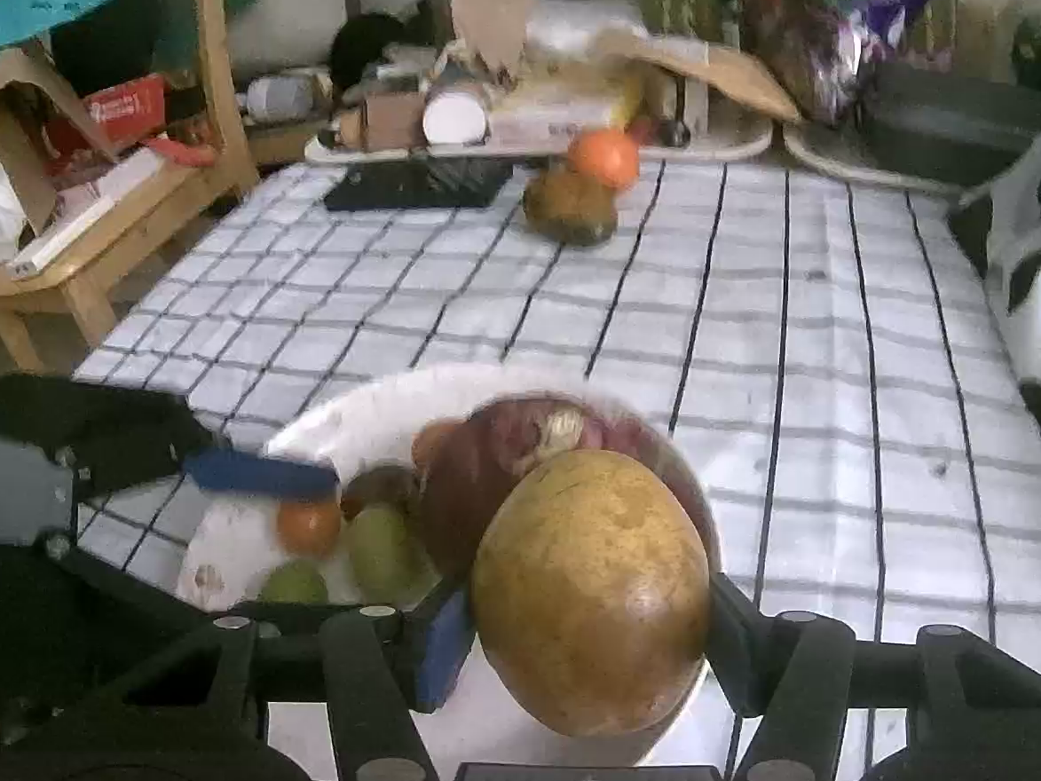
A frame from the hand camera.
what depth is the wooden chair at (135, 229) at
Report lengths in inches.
27.2 inches, roughly.
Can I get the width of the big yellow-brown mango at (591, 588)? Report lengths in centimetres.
About 4.4 centimetres, judging by the image.
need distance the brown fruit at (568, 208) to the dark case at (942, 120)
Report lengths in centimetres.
They're about 26.4 centimetres apart.
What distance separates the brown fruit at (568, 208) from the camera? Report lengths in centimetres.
About 38.7 centimetres.
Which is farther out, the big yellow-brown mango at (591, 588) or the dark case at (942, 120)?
My answer is the dark case.
